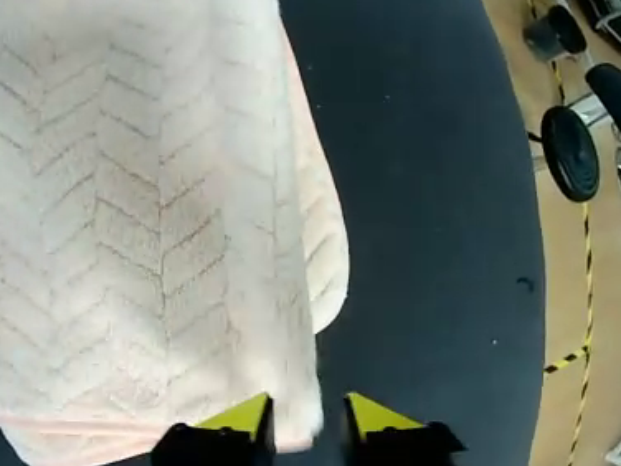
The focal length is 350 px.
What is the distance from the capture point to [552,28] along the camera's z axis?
1.163m

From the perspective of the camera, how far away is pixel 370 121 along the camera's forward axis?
190mm

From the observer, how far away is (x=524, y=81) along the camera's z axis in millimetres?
1282

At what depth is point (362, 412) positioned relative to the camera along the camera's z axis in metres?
0.085

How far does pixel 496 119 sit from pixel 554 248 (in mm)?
1360

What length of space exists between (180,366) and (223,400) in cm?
2.3

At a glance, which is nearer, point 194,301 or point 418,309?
point 194,301

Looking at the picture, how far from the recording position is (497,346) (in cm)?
19.9

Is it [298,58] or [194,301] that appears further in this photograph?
[298,58]

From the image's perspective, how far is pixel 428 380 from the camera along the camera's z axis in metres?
0.183

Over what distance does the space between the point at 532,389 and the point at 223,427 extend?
244 mm

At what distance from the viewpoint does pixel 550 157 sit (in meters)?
0.815

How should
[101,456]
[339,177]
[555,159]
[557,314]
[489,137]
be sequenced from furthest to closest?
[557,314], [555,159], [489,137], [339,177], [101,456]

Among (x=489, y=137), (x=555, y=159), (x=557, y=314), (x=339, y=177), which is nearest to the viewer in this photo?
(x=339, y=177)

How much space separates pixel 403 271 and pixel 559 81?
6.351ft

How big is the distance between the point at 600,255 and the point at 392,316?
6.097 ft

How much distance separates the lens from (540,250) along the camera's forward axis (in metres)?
0.218

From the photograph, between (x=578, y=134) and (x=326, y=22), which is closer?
(x=326, y=22)

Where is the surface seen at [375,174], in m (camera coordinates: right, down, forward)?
(0.035, -0.033, 0.187)

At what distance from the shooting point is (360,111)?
0.189m

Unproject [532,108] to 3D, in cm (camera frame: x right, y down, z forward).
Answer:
(99.5, -59.9, 127.8)

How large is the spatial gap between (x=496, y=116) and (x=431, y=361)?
0.578 feet

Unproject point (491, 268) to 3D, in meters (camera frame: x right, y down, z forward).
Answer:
(0.116, 0.020, 0.202)
